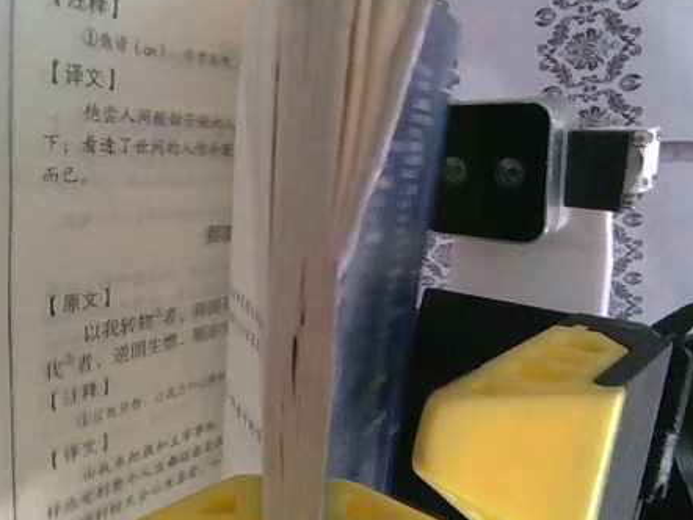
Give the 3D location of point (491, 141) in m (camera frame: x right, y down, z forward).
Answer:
(0.042, -0.035, 0.187)

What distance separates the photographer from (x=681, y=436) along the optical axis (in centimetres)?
22.1

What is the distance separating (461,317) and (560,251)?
0.114ft

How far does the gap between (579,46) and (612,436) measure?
0.436m

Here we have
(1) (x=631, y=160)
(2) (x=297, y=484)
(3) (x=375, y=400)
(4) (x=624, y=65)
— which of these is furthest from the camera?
(4) (x=624, y=65)

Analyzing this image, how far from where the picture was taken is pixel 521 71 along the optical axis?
0.510m

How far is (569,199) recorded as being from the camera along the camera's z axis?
18.4cm

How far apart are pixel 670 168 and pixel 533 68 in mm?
129

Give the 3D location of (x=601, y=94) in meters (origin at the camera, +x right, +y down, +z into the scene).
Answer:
(0.194, -0.127, 0.498)

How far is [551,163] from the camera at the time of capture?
179 millimetres

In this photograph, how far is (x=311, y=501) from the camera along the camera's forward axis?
63 mm

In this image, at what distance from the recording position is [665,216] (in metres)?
0.512

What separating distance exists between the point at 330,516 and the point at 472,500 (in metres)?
0.045

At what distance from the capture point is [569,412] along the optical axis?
11.5 centimetres

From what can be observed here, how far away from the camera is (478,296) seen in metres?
0.191

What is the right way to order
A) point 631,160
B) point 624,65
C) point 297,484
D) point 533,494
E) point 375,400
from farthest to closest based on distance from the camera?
1. point 624,65
2. point 631,160
3. point 375,400
4. point 533,494
5. point 297,484

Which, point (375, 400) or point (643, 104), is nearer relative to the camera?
point (375, 400)

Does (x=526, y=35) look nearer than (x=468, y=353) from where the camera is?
No

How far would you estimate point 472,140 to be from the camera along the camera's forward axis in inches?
7.50

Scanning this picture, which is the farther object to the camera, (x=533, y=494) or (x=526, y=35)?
(x=526, y=35)

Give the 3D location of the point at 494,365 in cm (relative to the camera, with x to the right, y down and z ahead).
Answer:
(3.0, 2.1, 12.7)

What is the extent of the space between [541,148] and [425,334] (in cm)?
6.4

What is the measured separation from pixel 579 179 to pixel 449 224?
0.039 meters
